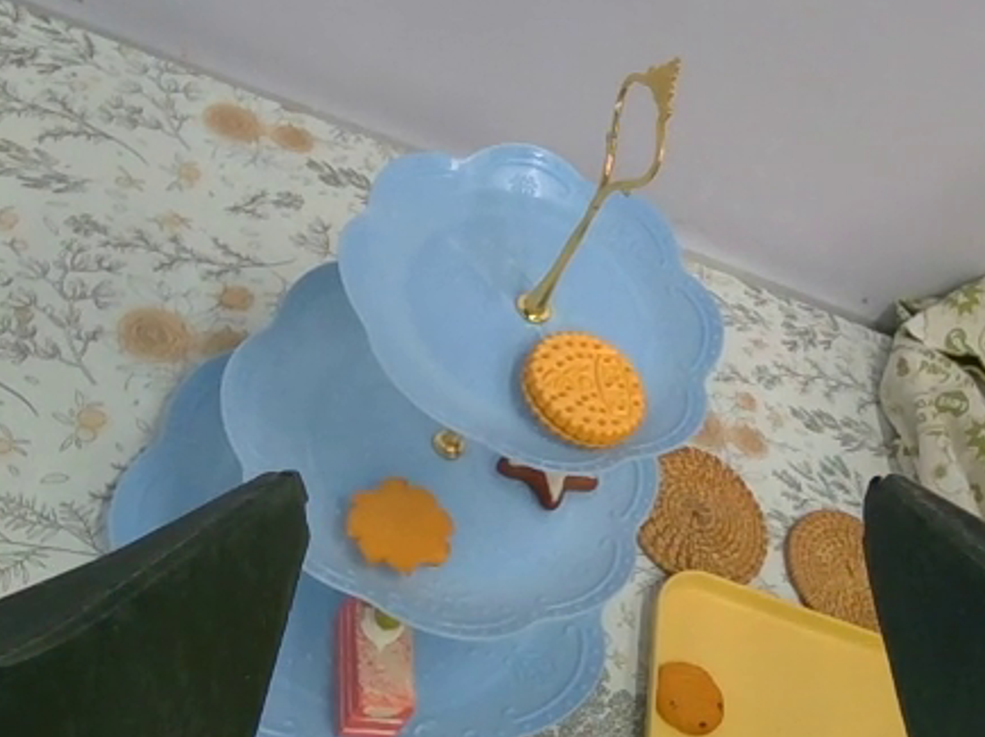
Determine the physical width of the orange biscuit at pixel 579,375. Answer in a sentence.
To fit around the orange biscuit at pixel 579,375, the fingers should spread 1.8 inches.
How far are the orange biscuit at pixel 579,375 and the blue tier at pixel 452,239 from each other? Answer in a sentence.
Measured point to point, the orange biscuit at pixel 579,375 and the blue tier at pixel 452,239 are 3.1 inches apart.
